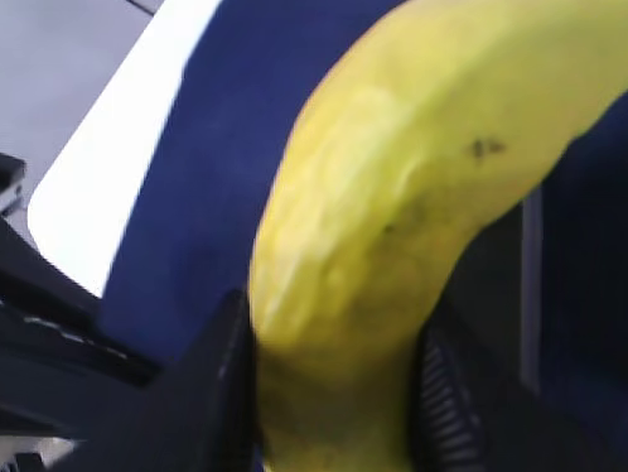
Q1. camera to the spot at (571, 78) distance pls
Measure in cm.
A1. ~8.1 cm

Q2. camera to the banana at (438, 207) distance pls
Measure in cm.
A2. ~8.0 cm

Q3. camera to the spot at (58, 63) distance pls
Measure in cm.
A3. ~96.9 cm

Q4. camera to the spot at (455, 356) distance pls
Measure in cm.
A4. ~9.0 cm

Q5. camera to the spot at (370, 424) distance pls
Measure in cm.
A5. ~9.5 cm

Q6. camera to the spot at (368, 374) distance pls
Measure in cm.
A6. ~9.0 cm

